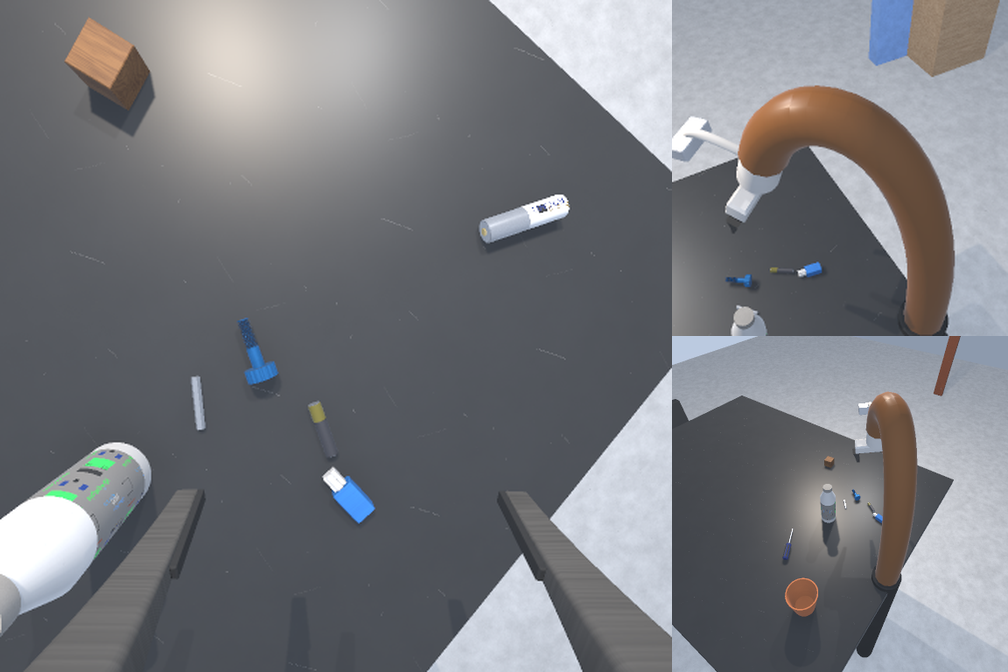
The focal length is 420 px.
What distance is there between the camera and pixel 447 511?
0.360 meters

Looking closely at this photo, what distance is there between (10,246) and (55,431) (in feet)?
0.471

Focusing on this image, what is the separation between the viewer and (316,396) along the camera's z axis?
341 mm

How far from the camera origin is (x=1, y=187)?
1.004ft

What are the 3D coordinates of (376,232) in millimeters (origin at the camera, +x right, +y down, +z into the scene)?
(31, -82, 336)

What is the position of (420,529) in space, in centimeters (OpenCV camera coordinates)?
(7.1, 16.3, 35.9)

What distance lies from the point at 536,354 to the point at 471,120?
0.195 metres

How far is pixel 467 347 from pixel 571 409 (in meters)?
0.107

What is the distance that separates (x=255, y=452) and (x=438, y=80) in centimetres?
32.6

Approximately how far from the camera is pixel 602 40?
4.048 feet

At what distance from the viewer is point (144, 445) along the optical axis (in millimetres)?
331

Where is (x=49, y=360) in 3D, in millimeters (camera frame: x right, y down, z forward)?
(-219, 19, 319)

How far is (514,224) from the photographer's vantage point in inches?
12.91

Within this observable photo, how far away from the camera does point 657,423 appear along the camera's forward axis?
4.412ft

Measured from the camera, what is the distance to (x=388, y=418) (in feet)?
1.144

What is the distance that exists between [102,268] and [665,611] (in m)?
1.899

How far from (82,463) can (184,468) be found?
0.246ft

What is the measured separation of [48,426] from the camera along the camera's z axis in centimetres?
32.2
